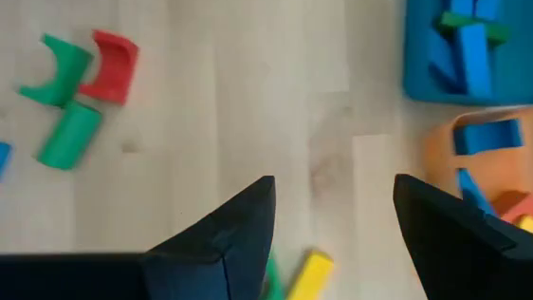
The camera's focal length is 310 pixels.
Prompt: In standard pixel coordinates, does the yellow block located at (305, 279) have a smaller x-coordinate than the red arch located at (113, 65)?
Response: No

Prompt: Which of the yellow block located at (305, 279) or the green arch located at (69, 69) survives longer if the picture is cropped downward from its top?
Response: The yellow block

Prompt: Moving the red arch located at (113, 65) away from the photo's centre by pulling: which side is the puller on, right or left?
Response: Left

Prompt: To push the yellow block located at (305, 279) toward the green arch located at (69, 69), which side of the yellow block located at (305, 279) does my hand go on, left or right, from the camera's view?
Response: Right

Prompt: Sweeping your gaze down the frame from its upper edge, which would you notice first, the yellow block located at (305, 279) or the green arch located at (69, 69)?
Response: The green arch

